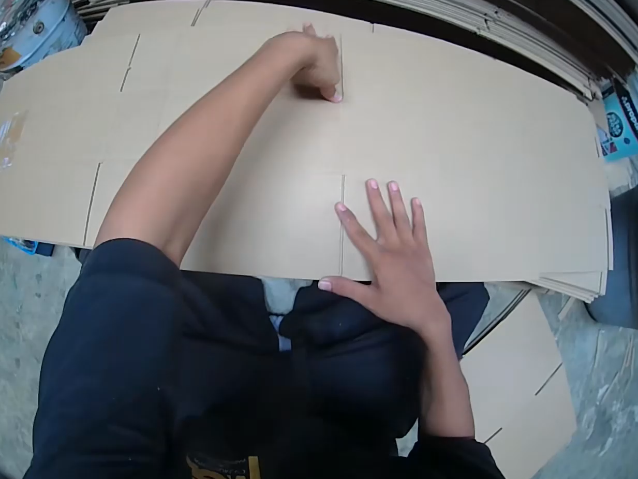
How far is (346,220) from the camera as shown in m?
0.38

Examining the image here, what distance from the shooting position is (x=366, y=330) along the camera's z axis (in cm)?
47.5

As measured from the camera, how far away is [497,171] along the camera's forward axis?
0.43 metres

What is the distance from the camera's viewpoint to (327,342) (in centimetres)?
47.4

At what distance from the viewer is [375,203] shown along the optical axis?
387 millimetres

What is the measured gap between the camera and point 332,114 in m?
0.41

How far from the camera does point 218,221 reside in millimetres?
383

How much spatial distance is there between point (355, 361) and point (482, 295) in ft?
0.85

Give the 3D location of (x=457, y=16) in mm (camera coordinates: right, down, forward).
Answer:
(276, -411, 451)

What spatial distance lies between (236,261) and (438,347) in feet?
0.86

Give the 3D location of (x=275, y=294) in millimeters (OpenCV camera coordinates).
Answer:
(-86, 111, 632)

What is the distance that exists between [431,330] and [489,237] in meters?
0.22

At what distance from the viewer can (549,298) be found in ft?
2.27

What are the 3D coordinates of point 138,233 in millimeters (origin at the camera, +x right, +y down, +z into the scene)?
(-121, -3, 190)

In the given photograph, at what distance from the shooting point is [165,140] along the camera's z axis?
8.57 inches
